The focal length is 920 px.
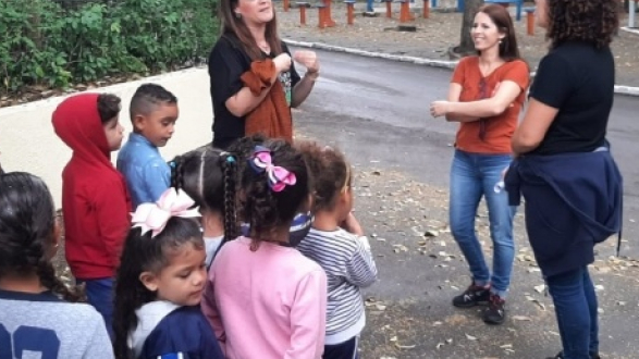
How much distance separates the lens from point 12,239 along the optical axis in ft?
7.69

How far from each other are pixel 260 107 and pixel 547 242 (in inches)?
52.4

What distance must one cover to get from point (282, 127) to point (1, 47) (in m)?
3.27

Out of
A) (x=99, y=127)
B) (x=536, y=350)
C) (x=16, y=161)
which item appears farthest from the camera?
(x=16, y=161)

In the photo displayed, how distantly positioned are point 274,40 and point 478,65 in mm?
1211

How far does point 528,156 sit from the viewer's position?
3.85 m

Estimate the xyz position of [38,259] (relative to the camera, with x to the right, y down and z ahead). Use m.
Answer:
(-0.72, 0.20, 2.37)

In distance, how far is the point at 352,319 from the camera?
10.2 ft

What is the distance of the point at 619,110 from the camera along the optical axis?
11353 millimetres

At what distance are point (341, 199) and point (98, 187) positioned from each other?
111 cm

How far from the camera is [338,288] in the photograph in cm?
309

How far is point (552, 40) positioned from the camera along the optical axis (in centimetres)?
373

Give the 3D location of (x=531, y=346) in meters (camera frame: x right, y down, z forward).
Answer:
(1.07, 0.84, 4.66)

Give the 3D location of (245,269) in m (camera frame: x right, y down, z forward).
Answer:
(-0.22, 0.27, 2.73)

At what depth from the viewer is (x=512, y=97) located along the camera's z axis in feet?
14.9

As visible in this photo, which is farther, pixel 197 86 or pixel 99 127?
pixel 197 86

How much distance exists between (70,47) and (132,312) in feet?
16.5

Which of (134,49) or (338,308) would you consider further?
(134,49)

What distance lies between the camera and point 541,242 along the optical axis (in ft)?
12.6

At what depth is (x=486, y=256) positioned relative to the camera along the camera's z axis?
596 cm

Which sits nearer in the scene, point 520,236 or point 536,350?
point 536,350

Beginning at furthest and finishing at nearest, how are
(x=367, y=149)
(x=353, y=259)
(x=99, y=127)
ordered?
(x=367, y=149)
(x=99, y=127)
(x=353, y=259)

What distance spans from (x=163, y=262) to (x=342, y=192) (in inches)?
30.4
